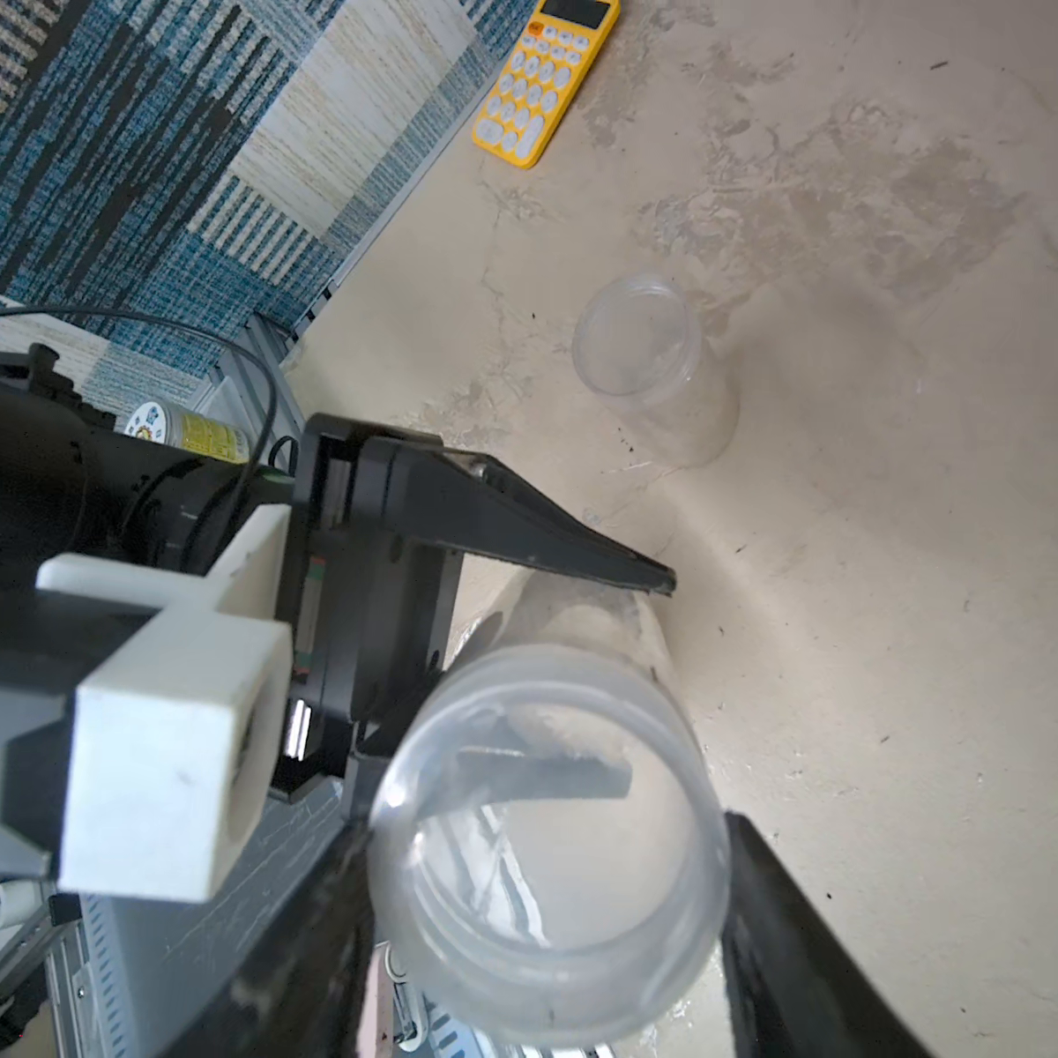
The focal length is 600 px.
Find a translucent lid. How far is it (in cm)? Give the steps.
Position in the image: (592, 949)
Edges: (371, 845), (726, 845)
Size in pixels = 726 - 371 = 355 px
True size ≈ 5.3 cm
Depth = focal length · true size / size in pixels = 600 · 5.3 / 355 = 9.0 cm
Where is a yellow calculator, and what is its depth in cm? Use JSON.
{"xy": [556, 75], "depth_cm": 50.1}
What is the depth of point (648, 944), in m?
0.088
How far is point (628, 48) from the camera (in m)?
0.487
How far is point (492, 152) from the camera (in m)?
0.540
